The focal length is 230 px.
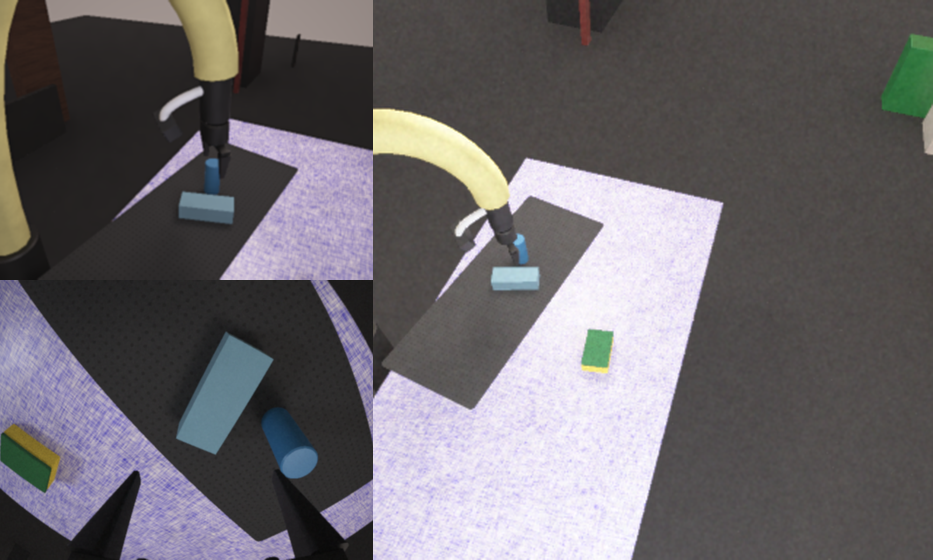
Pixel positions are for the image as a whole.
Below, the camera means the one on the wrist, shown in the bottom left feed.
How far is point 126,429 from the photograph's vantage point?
0.25 meters

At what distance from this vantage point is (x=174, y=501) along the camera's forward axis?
29.4 cm

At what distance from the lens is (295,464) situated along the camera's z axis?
0.16 meters

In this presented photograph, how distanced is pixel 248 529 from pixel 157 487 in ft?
0.52

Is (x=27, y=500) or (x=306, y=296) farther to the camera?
(x=27, y=500)

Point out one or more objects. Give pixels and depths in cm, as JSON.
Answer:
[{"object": "cylinder", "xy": [288, 443], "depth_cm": 16.5}, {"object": "sponge", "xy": [28, 457], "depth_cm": 24.1}, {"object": "block", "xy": [222, 393], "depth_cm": 18.6}]

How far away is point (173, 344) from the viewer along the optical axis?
0.658ft

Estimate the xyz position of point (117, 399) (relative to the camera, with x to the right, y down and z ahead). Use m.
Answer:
(-0.072, -0.021, 0.229)

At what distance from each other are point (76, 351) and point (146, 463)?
0.15 metres

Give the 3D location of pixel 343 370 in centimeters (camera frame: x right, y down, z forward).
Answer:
(16.4, -5.3, 19.5)

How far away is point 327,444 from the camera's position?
9.33 inches

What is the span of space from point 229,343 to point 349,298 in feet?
2.81

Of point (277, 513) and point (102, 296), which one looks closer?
point (102, 296)

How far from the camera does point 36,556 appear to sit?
181.0 cm

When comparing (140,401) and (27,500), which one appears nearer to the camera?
(140,401)

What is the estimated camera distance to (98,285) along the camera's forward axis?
0.582 ft

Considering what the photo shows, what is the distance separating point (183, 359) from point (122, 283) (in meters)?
0.09

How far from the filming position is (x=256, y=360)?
17.1 cm
